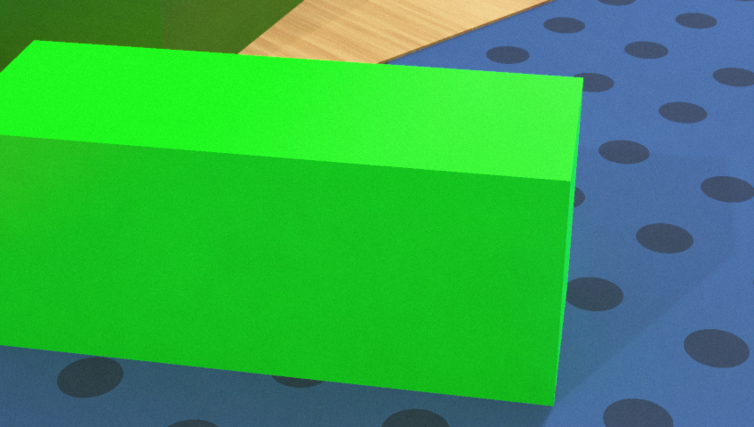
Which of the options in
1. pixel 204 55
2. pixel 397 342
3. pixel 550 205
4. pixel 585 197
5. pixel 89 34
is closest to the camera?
pixel 550 205

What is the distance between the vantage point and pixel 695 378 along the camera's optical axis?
29.7 centimetres

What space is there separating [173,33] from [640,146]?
0.15m

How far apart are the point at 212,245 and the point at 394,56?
183mm

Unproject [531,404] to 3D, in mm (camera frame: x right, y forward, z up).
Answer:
(35, 290, -43)

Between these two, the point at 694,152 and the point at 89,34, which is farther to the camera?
the point at 89,34

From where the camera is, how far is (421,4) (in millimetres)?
492

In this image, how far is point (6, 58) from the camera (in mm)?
436

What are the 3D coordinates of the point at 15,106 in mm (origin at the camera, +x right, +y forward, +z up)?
(-82, 292, 24)

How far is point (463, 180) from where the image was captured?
0.26m

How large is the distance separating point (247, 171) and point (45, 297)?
0.211 feet

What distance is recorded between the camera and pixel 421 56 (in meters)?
0.45

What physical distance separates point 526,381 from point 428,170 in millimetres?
56

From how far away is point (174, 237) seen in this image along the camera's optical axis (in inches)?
11.22

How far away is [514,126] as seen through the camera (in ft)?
0.92

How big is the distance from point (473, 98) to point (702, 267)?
0.286 ft

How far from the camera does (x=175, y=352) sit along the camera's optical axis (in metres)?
0.30

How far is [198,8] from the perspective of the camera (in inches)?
16.64

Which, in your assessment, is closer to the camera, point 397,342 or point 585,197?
point 397,342

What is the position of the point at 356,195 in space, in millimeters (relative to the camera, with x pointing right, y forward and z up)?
(-4, 270, 4)

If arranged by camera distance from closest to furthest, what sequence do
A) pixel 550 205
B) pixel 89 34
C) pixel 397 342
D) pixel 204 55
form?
pixel 550 205, pixel 397 342, pixel 204 55, pixel 89 34

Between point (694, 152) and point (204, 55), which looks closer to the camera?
point (204, 55)

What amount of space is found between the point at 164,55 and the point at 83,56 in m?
0.02
